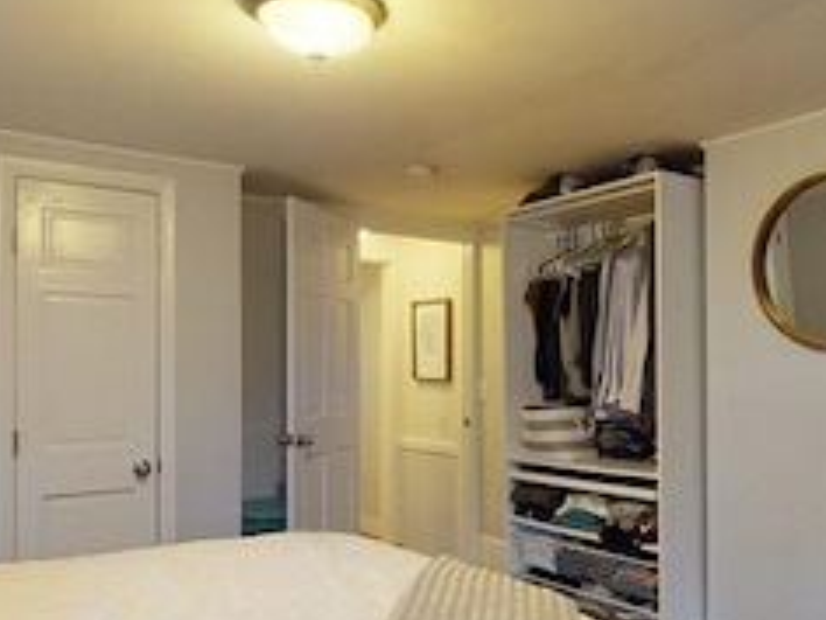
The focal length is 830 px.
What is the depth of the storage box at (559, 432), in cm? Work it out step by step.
Edge pixels: (513, 436), (592, 441)
Physical size ≈ 36.0 cm
Size in the image = √((592 - 513)² + (441 - 436)²) = 79 px
Distance = focal length × physical size / size in the image = 830 × 36.0 / 79 = 378.2 cm
